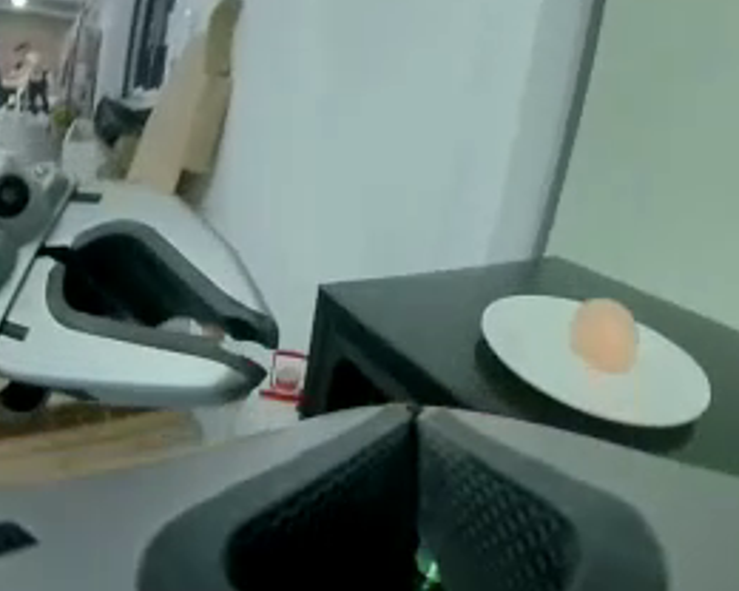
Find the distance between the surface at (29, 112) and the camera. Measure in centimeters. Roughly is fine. It's roughly 481 centimeters from the lens.
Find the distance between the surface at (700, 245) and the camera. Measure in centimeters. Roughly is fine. It's roughly 63 centimeters from the lens.
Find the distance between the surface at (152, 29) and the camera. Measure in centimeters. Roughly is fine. It's roughly 365 centimeters from the lens.
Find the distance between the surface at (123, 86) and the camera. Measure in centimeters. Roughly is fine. It's roughly 473 centimeters from the lens.
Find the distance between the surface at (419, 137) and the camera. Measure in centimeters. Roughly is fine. It's roughly 86 centimeters from the lens.
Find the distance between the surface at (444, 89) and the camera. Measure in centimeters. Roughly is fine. It's roughly 78 centimeters from the lens.
